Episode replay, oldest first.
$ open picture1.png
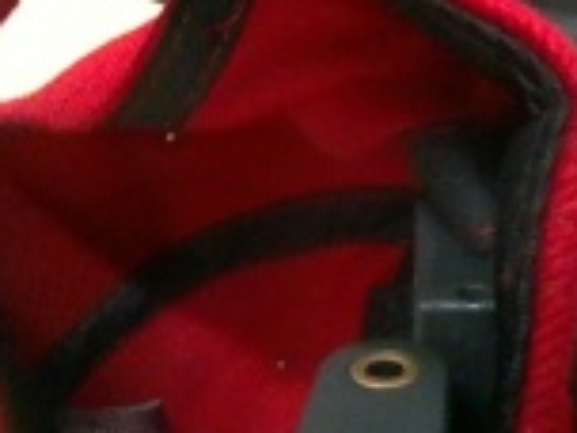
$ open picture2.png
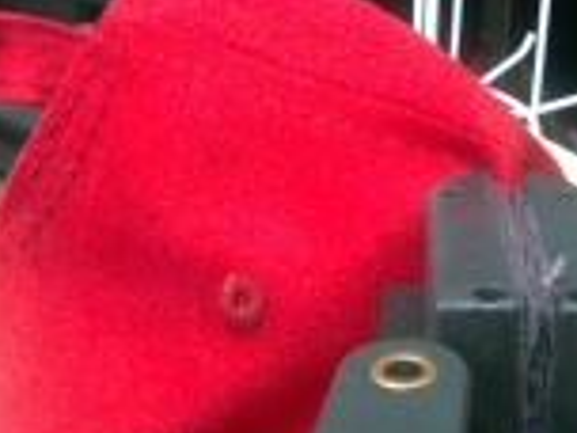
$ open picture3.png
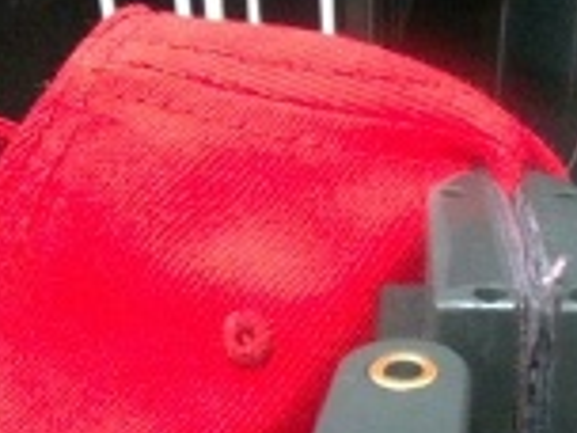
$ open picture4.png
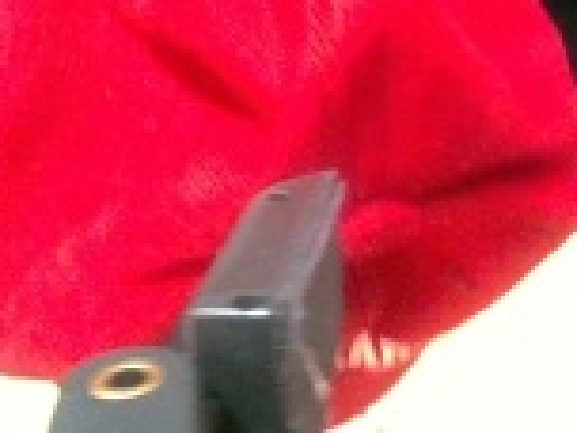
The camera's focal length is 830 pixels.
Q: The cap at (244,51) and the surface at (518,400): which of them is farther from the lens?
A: The surface at (518,400)
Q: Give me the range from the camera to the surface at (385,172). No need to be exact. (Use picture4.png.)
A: 15 cm
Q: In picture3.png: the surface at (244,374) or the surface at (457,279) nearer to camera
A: The surface at (457,279)
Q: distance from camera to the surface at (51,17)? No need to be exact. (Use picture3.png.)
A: 144 cm
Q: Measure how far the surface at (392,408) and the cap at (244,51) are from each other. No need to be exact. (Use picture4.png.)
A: 39 cm
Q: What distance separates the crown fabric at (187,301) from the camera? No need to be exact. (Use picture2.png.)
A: 12 cm
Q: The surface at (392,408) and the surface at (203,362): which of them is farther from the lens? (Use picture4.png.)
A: The surface at (392,408)
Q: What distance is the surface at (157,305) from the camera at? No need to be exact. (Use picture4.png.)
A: 16 cm
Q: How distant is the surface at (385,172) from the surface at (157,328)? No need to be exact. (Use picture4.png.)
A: 5 cm
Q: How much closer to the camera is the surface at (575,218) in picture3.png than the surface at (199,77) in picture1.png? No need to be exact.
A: 4 cm
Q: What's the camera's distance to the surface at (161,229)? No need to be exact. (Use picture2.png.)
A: 12 cm
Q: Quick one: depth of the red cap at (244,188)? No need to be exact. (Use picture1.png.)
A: 17 cm
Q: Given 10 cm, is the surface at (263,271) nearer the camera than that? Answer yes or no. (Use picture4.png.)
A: Yes
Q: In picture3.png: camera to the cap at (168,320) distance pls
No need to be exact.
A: 13 cm
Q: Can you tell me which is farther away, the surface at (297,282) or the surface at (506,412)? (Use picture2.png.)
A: The surface at (297,282)
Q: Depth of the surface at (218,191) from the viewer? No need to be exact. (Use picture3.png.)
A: 13 cm
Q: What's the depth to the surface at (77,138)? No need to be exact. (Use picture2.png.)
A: 12 cm
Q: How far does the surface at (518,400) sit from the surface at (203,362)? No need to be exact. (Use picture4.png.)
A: 46 cm
